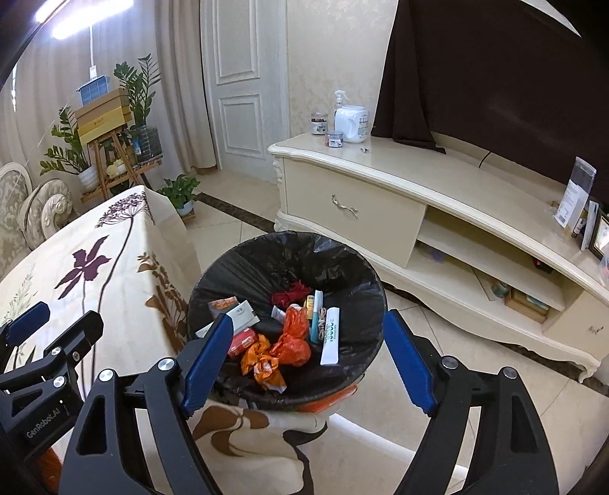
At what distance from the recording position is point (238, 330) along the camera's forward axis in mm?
301

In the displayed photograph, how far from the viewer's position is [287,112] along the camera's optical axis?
1.32 metres

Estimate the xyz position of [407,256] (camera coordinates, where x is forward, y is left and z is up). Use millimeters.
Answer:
(790, -361, -3)

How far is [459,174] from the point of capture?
702mm

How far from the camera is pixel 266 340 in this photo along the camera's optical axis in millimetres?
308

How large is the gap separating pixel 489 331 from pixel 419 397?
3.054ft

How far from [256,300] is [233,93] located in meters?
1.78

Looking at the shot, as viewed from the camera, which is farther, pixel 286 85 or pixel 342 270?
pixel 286 85

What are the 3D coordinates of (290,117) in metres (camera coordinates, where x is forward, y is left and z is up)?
(1.344, 0.108, 0.912)

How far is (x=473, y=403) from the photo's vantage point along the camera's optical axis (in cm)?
5.4

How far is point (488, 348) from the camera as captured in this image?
0.71 meters

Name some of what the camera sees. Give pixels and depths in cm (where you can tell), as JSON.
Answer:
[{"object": "cream TV cabinet", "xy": [380, 179], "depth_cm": 65.2}, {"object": "dark cloth", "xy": [495, 76]}, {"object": "white door", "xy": [239, 76], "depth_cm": 129.9}, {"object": "red crumple", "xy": [291, 291], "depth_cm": 39.7}, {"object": "black liner", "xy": [289, 247], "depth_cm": 39.6}, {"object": "spray bottle", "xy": [339, 100], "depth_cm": 89.4}]

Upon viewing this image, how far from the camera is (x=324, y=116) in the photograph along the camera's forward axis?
0.95 m

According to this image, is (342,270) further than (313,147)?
No

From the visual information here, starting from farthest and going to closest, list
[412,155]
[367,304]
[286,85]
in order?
1. [286,85]
2. [412,155]
3. [367,304]

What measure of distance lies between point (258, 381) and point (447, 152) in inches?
46.22

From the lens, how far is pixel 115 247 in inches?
9.44

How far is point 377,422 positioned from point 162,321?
0.71 meters
